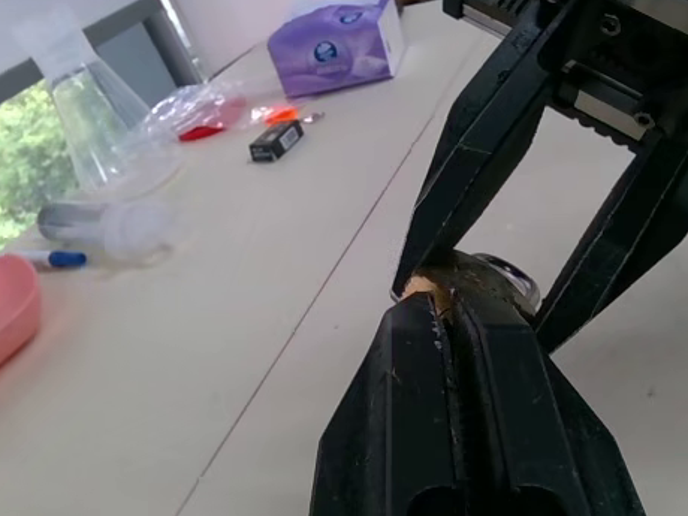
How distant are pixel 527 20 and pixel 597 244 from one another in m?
0.05

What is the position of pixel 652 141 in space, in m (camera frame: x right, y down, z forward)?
(0.066, -0.025, 0.121)

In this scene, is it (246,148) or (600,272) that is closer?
(600,272)

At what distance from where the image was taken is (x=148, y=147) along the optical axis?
1.867ft

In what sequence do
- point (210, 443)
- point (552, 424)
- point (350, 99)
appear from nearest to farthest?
point (552, 424) → point (210, 443) → point (350, 99)

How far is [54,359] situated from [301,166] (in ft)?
0.72

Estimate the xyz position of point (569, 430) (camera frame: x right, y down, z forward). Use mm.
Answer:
(25, 19, 62)

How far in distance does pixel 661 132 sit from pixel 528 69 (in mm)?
32

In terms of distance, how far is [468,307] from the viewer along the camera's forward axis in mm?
81

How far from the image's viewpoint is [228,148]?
0.56 meters

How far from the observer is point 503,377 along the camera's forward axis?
66 millimetres

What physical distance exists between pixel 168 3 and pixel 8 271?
0.75 meters

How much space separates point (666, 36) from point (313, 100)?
0.47 metres

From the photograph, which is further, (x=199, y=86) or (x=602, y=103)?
(x=199, y=86)

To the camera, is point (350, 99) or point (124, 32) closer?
point (350, 99)

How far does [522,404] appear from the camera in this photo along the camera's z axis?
0.06 meters

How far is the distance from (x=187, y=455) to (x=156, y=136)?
1.288 feet

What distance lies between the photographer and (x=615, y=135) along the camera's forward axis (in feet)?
0.45

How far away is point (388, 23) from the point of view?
56.0cm

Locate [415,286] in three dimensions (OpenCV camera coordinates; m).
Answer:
(0.012, 0.005, 0.098)

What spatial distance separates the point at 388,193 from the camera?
389 mm

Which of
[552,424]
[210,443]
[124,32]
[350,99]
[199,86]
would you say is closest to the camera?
[552,424]

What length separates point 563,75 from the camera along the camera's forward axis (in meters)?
0.14
